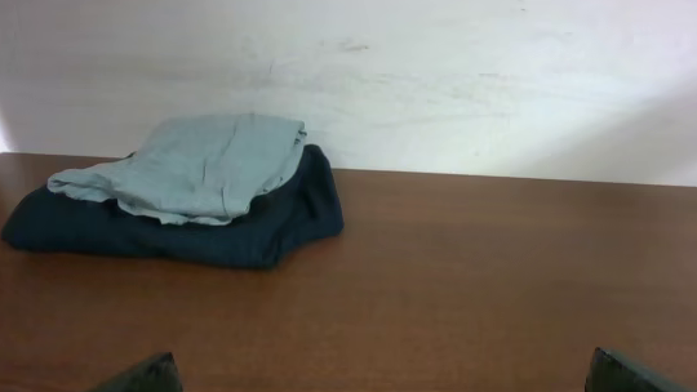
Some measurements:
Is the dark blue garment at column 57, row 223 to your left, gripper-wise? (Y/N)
Y
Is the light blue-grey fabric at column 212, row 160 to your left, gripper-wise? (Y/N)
Y
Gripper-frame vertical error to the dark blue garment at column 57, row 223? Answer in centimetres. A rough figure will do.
down 10 centimetres
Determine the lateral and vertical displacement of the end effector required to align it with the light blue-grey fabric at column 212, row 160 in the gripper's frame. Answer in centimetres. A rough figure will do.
left 18 centimetres, down 6 centimetres
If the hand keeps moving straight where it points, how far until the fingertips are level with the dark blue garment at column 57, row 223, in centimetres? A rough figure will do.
28 centimetres
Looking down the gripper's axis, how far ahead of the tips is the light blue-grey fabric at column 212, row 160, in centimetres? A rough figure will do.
35 centimetres
